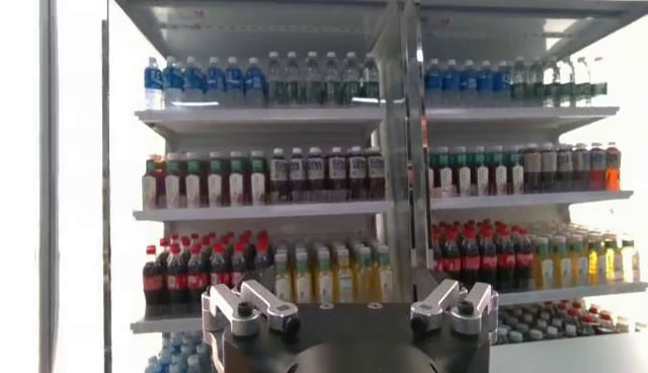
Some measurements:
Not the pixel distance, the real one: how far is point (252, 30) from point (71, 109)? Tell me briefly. In the real scene, point (252, 30) and point (71, 109) are separated by 41.3 inches, point to point.
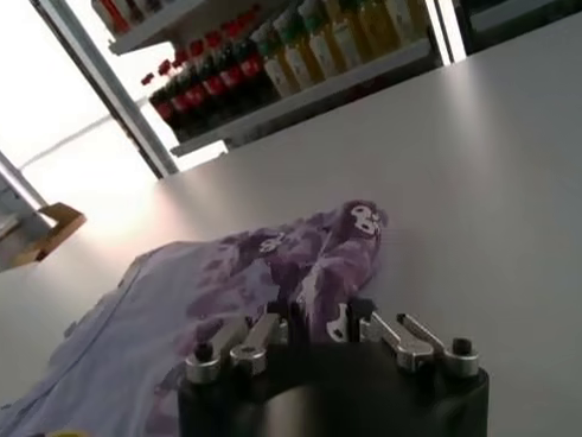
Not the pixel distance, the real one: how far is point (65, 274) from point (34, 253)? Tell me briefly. In the real scene, point (65, 274) and point (34, 253) are separated by 93.5 inches, point to point.
